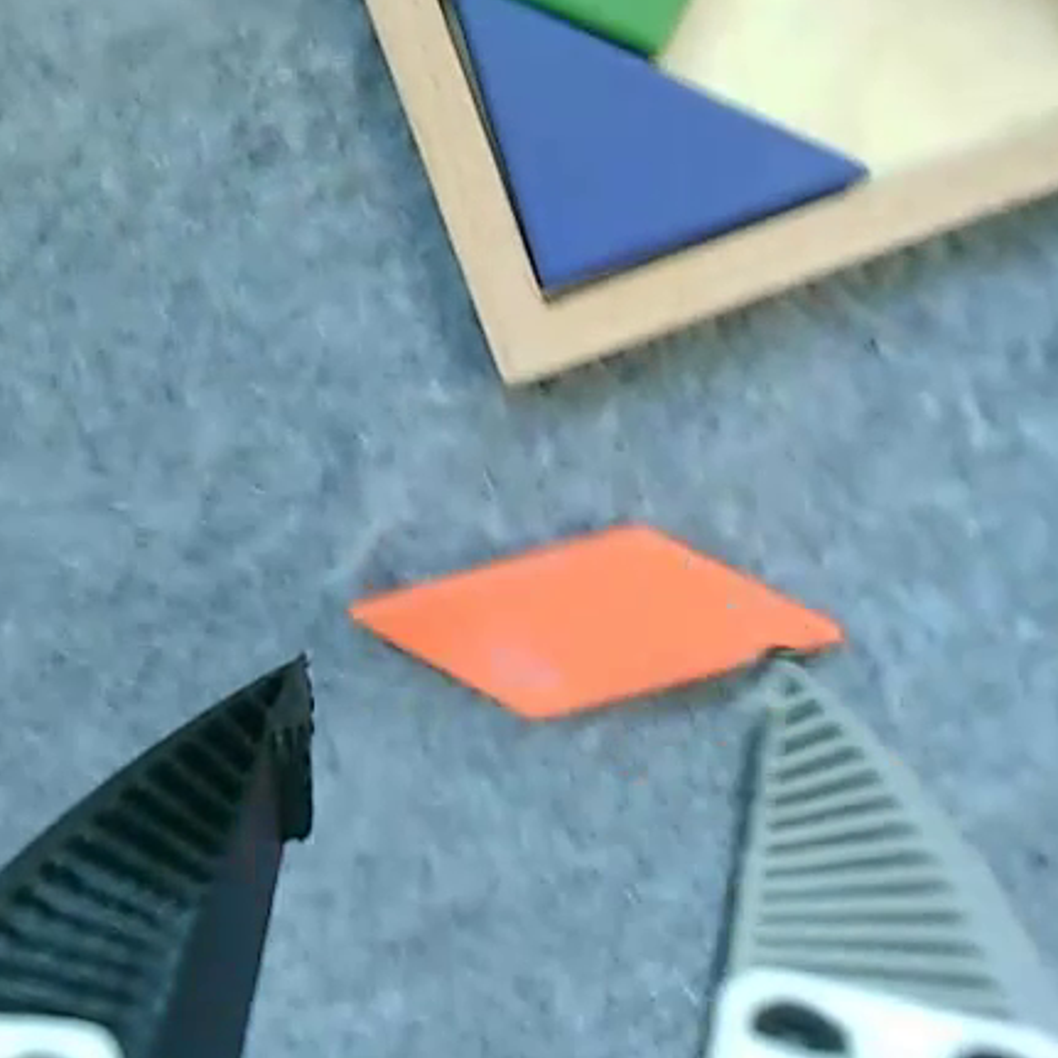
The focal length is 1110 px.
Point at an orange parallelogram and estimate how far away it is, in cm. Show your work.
Position in the image: (587, 622)
Edges: (575, 541), (616, 700)
Span in the image = √((616 − 575)² + (700 − 541)²) = 164 px
Actual span ≈ 2.5 cm
Distance from the camera = focal length × actual span / span in the image = 1110 × 2.5 / 164 = 16.9 cm
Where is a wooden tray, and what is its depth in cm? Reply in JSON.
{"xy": [1019, 94], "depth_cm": 15.5}
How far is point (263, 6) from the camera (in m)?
0.172
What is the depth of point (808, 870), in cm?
9.0
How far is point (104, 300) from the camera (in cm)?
18.3
